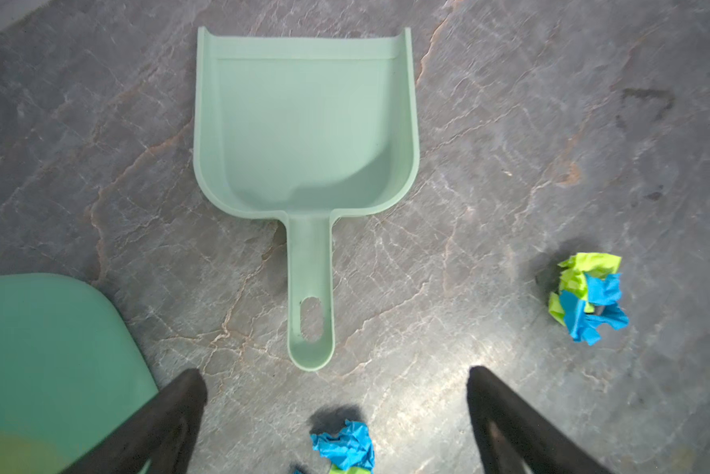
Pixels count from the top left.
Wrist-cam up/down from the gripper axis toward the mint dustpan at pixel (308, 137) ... up
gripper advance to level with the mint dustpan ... 14.1 centimeters
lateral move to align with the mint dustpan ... left: 1.3 centimeters
